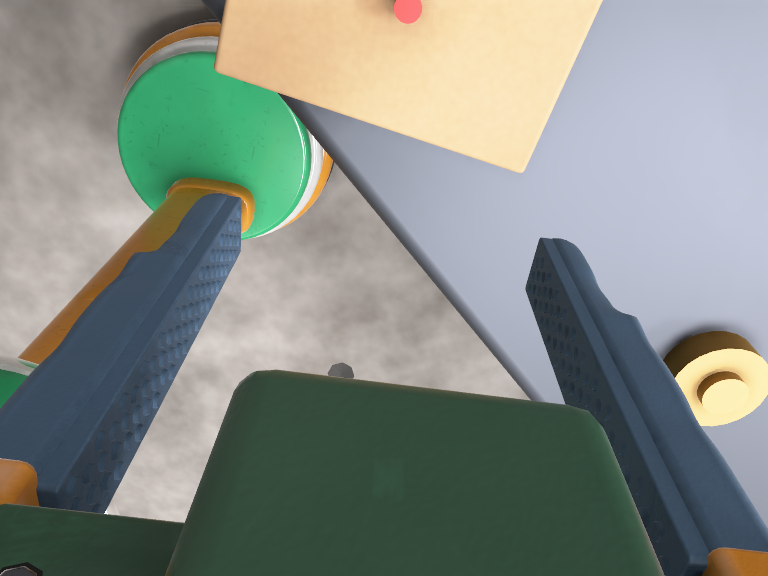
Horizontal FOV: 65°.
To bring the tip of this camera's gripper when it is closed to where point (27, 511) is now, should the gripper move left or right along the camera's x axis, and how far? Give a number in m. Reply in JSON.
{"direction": "left", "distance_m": 0.037}

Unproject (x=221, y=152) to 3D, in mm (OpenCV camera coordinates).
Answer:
(-295, -246, 1099)

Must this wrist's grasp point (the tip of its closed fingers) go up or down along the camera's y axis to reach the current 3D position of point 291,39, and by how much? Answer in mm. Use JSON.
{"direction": "up", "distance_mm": 144}

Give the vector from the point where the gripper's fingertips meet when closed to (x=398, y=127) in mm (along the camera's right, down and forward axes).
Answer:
(9, -96, 239)

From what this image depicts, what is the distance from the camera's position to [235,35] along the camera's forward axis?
381 millimetres

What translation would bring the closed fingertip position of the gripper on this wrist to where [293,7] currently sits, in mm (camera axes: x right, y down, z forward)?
(-57, -160, 204)

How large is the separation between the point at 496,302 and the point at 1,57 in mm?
1226

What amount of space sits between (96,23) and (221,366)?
2.753 feet

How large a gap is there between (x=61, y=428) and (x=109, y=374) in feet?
0.043

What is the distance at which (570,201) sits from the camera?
0.442 m

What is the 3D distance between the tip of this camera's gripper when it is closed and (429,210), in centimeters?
28.6

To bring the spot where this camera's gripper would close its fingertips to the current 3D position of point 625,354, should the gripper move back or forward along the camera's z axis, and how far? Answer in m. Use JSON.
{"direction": "back", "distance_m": 0.050}

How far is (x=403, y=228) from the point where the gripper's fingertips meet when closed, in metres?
0.291

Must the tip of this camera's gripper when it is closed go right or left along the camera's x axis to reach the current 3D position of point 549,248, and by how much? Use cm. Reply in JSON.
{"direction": "right", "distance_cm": 4.2}

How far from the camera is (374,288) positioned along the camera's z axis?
146.1 cm

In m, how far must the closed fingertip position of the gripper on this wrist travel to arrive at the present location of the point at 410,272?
1.270

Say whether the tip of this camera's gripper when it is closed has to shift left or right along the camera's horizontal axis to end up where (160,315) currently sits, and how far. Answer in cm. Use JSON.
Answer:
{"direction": "left", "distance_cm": 4.2}

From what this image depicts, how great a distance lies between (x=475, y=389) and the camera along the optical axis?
5.264 feet

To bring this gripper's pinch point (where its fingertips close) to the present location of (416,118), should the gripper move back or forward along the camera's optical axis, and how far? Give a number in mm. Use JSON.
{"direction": "forward", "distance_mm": 236}

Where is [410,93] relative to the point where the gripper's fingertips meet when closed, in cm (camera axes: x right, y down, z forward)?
(1.6, -11.5, 22.8)
